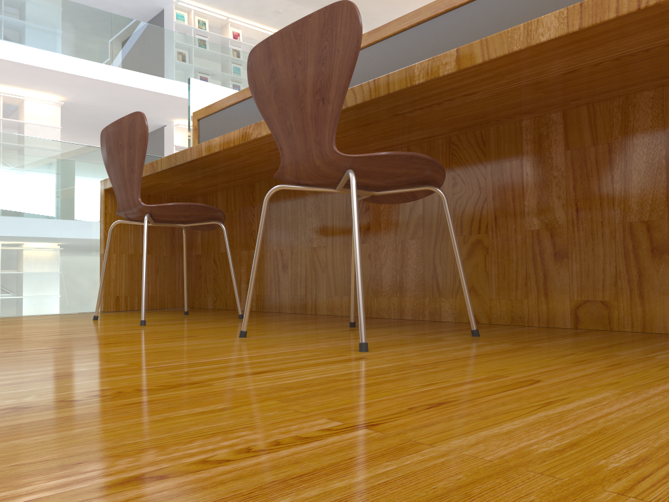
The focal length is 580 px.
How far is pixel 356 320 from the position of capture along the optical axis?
187cm

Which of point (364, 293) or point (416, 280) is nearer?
point (416, 280)

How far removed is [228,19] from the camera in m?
10.2

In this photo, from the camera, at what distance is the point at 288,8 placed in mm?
9889

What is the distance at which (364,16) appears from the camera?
9.80 meters

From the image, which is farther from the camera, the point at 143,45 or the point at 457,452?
the point at 143,45

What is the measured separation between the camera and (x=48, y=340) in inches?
53.7

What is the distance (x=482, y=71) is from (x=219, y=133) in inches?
74.2

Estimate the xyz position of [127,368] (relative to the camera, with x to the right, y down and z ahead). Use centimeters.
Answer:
(-32, 18, 90)

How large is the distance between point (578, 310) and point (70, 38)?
7678 millimetres

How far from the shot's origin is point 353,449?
1.50 feet

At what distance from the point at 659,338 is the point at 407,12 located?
8896mm

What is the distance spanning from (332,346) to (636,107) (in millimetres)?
908

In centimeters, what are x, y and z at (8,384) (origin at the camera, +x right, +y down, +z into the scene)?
(-44, 18, 78)

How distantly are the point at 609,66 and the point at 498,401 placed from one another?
86cm

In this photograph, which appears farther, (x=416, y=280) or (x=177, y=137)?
(x=177, y=137)

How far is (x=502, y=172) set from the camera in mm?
1618

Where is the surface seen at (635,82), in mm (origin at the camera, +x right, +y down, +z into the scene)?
(664, -372, 1280)

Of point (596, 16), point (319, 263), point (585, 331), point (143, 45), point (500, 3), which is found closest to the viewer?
point (596, 16)

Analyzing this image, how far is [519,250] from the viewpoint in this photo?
1.58 meters

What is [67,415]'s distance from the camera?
593mm

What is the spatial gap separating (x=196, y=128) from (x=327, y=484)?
2838 mm

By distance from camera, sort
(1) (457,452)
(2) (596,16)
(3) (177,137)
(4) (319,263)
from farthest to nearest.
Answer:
(3) (177,137) → (4) (319,263) → (2) (596,16) → (1) (457,452)
